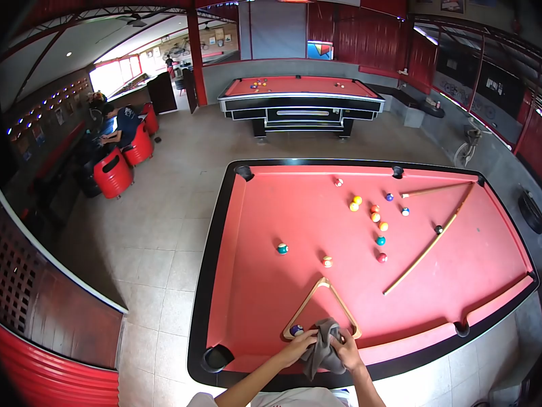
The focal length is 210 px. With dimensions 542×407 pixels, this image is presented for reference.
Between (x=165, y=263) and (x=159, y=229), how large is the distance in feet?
1.38

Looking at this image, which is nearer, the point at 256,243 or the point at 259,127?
the point at 256,243

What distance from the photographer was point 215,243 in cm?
86.3

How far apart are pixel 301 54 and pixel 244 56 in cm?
112.3

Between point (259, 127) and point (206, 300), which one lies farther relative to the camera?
point (259, 127)

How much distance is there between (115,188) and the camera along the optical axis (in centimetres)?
212.3

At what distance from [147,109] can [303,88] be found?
2.74 meters

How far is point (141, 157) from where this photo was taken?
2.70 metres

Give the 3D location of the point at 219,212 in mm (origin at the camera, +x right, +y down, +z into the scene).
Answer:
(-247, 42, 988)

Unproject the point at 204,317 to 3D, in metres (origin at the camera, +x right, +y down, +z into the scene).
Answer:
(-0.245, 0.408, 0.647)

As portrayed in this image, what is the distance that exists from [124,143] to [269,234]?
268.3 cm

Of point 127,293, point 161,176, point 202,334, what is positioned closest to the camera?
point 202,334

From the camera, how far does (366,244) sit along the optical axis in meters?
0.86

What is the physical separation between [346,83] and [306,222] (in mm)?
2591

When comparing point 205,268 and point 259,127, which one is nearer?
point 205,268

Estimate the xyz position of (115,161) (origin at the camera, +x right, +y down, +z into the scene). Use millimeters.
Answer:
(-2006, -544, 2085)

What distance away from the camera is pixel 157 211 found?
2084mm

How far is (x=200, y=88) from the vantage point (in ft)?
11.97

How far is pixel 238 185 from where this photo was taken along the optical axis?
113.4cm

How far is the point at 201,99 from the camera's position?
381.2cm

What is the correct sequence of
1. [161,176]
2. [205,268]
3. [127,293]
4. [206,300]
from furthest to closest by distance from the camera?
[161,176], [127,293], [205,268], [206,300]

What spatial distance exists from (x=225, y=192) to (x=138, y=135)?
238.2 cm

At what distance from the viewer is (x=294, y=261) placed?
0.84m
